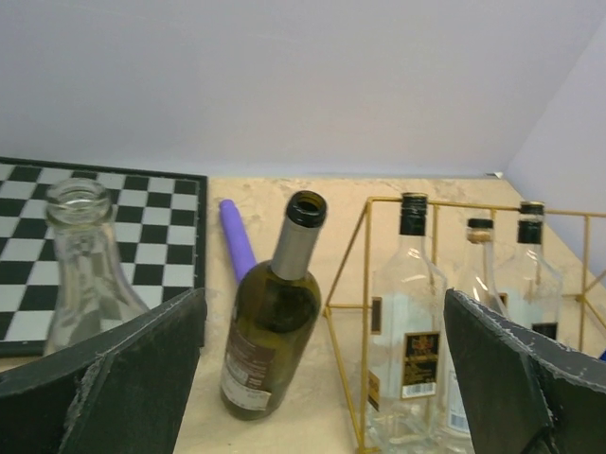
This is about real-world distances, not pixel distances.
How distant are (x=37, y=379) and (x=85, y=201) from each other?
0.17 m

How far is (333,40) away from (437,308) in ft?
1.51

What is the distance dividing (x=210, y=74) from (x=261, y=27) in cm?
10.4

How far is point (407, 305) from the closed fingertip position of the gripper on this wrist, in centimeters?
27.9

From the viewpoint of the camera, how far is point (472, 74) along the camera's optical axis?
0.77 meters

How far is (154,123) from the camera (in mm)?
669

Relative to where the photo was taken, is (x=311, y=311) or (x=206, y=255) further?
(x=206, y=255)

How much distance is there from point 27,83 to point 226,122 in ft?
0.88

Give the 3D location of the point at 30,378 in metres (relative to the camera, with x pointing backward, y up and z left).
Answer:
(-0.078, -0.027, 0.048)

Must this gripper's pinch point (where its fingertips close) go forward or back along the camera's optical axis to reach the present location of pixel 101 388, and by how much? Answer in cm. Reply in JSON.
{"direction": "back", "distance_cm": 6.2}

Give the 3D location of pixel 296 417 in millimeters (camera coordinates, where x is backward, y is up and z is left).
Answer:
(-460, -216, 6)

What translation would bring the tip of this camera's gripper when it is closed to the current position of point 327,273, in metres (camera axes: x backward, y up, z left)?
(-0.477, -0.046, -0.030)

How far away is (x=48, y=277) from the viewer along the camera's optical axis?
50.2 cm

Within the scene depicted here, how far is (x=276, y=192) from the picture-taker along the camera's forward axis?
73.8 cm

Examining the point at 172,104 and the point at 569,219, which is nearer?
the point at 172,104

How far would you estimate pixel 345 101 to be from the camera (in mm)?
734

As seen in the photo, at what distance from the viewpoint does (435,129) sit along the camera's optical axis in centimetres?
83.4

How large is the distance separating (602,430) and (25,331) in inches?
20.60

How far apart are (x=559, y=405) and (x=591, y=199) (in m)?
0.93

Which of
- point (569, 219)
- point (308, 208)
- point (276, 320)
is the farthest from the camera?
point (569, 219)

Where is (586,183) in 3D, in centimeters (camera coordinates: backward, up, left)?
(-80.3, 9.2, -60.4)

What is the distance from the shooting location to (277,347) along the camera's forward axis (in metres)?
0.34

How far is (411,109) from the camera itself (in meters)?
0.78

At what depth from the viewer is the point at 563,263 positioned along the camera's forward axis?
0.78 m

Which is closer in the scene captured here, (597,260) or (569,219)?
(597,260)

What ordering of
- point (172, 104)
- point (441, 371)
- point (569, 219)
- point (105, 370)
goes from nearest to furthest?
point (105, 370), point (441, 371), point (172, 104), point (569, 219)

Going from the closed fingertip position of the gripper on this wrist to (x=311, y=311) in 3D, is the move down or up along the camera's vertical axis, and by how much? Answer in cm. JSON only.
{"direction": "down", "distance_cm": 4.5}
